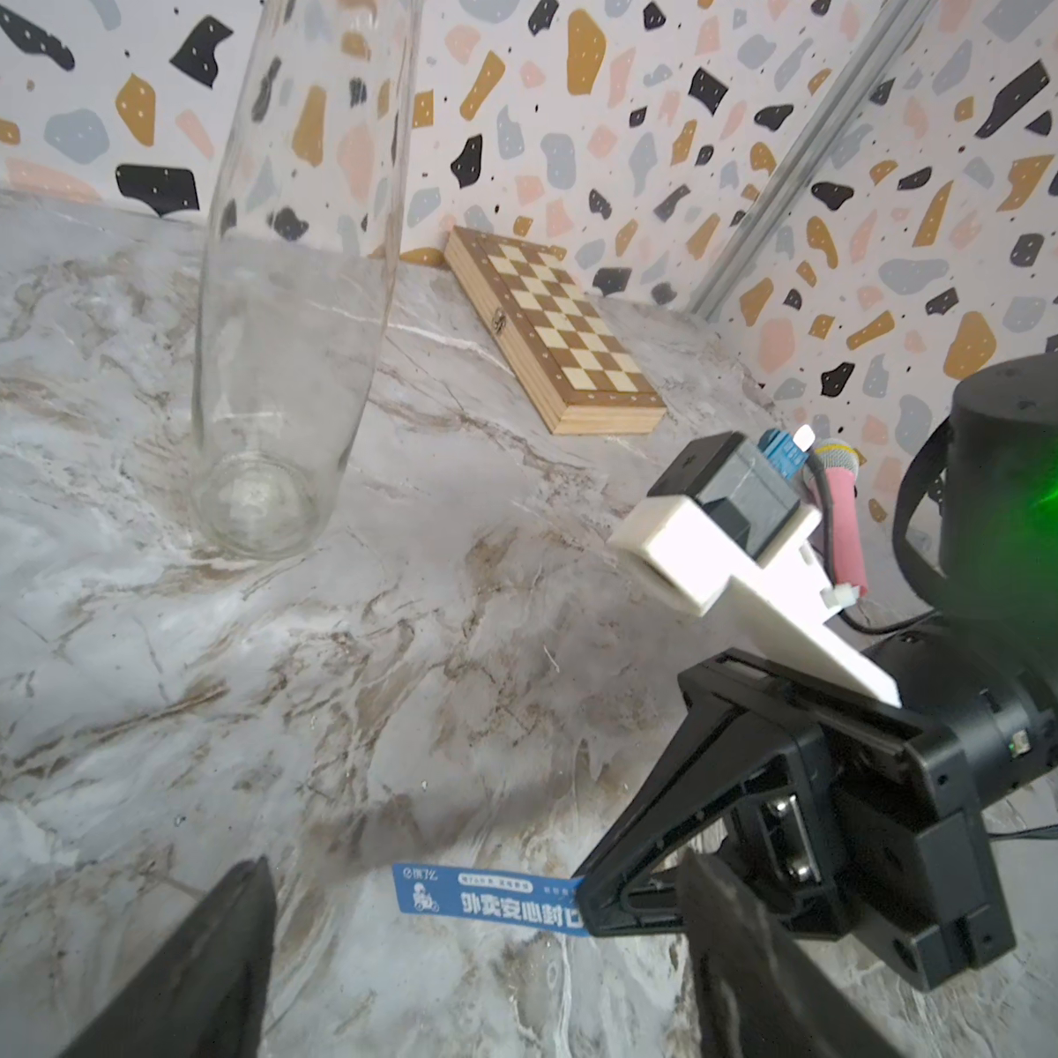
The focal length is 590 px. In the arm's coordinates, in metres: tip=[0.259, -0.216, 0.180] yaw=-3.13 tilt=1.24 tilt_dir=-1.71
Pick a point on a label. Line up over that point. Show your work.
Label: pixel (435, 890)
Spot straight below the gripper: (288, 1018)
Gap right in the image ≈ 0.034 m
Gap up in the image ≈ 0.031 m
Image right, in the arm's axes = (cos(yaw), sin(yaw)) = (cos(-3.13), sin(-3.13)) = (-1.000, -0.012)
Image up, in the arm's axes = (-sin(yaw), cos(yaw)) = (0.012, -1.000)
Move = gap right × image right + gap up × image up = 0.034 × (-1.000, -0.012) + 0.031 × (0.012, -1.000) = (-0.034, -0.031) m
Goal = tip + move = (0.259, -0.216) + (-0.034, -0.031) = (0.225, -0.247) m
Distance to move = √((-0.034)² + (-0.031)²) = 0.046 m
Already lined up (within 0.02 m)? 0.046 ≥ 0.02, so no
